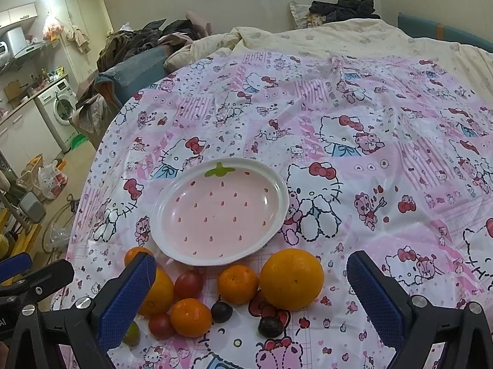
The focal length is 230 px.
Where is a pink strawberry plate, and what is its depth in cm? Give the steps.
Pixel: (224, 208)
Opposite edges: (153, 237), (286, 185)
Span in pixels = sqrt((286 - 153)^2 + (237 - 185)^2) = 143 px
True span: about 19.6 cm
Depth = focal length * true span / span in pixels = 230 * 19.6 / 143 = 31.5 cm
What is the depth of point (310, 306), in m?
0.210
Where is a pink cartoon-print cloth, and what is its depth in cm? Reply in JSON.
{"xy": [397, 166], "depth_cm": 30.7}
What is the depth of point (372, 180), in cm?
30.4
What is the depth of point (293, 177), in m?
0.346
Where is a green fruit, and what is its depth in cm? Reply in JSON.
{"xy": [133, 336], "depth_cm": 19.1}
